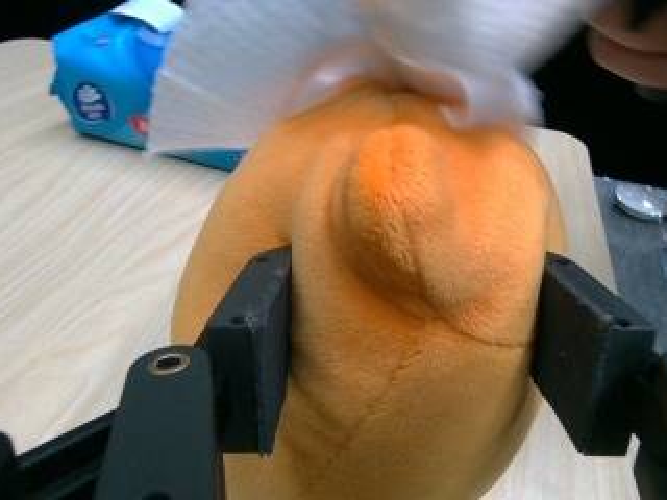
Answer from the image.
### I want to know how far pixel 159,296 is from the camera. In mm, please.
232 mm

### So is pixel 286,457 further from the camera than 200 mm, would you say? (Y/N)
N

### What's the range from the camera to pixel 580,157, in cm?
35.5 cm

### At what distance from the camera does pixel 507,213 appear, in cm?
8.5 cm

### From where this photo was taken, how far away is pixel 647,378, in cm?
6.7 cm

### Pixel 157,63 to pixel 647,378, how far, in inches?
12.4 in

